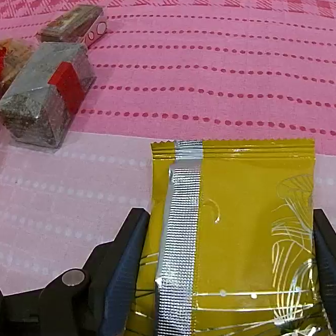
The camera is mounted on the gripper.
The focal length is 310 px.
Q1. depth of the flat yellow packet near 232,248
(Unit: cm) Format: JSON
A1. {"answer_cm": 9.9}

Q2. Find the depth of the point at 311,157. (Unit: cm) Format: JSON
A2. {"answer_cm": 11.6}

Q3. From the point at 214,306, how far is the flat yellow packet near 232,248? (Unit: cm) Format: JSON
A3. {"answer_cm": 2.0}

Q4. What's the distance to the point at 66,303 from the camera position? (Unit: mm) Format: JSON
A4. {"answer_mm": 73}

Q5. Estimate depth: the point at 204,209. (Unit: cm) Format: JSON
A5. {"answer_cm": 11.0}

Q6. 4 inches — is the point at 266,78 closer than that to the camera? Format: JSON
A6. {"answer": false}

